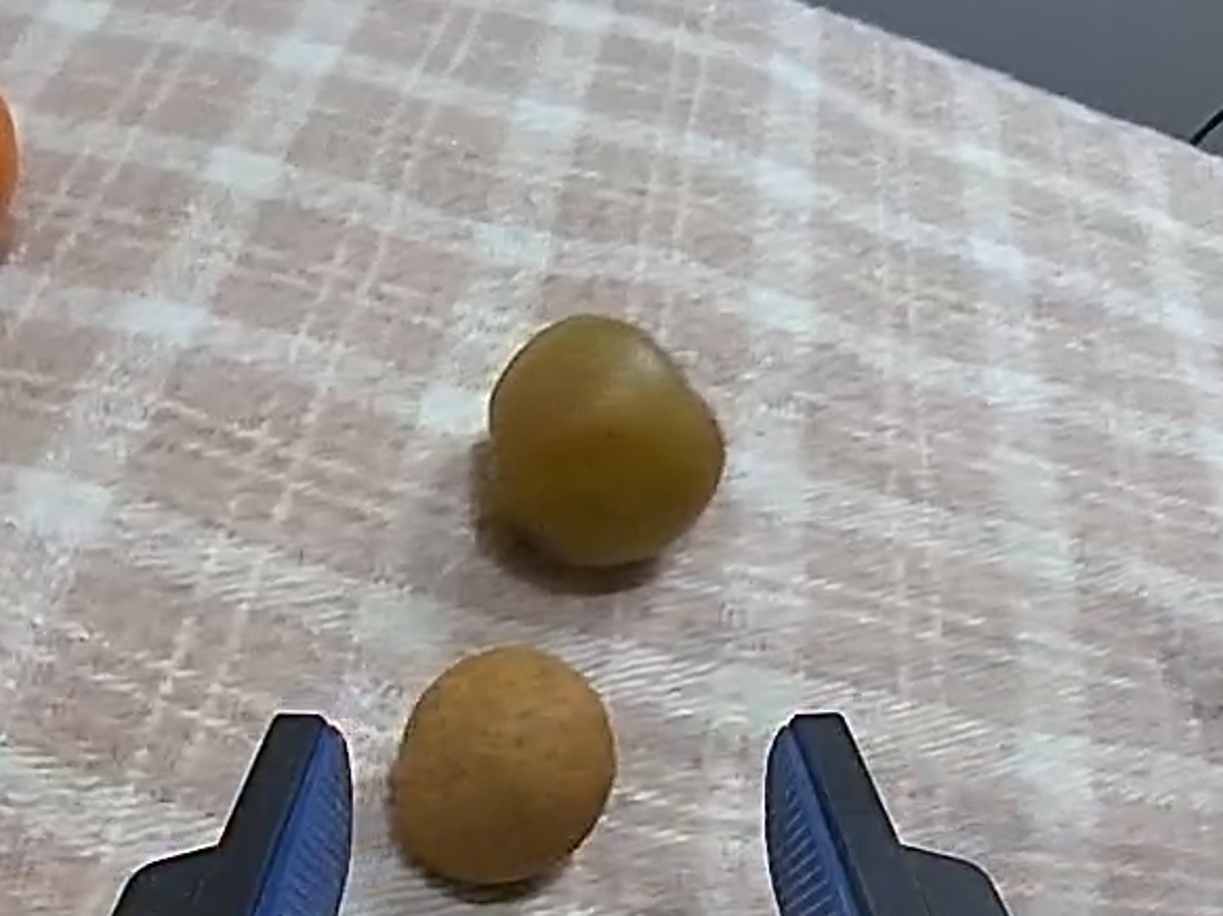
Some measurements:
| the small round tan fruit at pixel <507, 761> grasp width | 2.3 centimetres |
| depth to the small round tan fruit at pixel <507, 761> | 13.6 centimetres |
